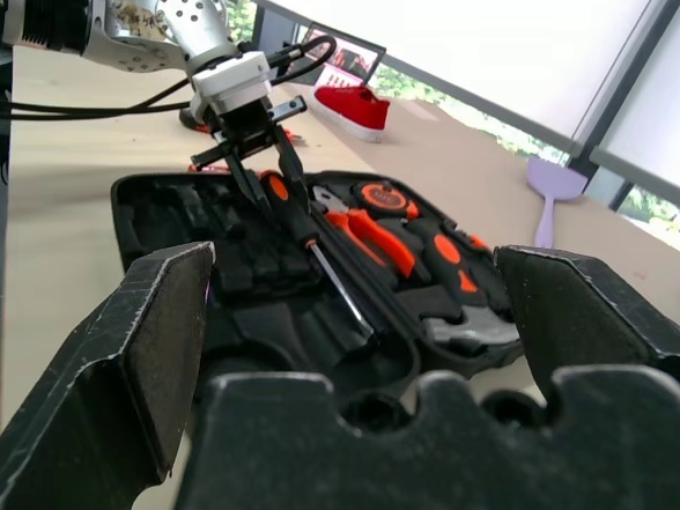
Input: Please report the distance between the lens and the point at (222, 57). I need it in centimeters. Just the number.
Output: 32.3
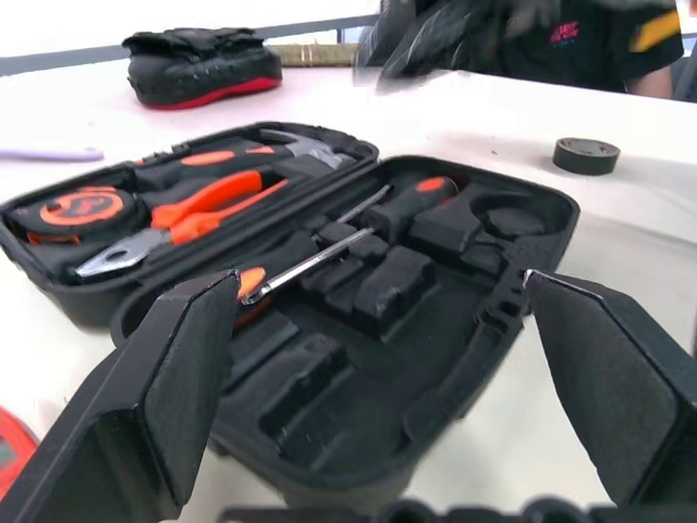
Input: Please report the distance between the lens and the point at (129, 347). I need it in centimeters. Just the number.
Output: 6.6
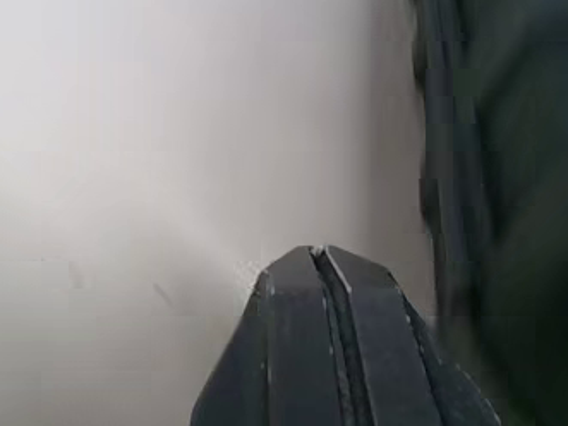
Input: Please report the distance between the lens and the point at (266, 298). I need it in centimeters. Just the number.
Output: 7.5
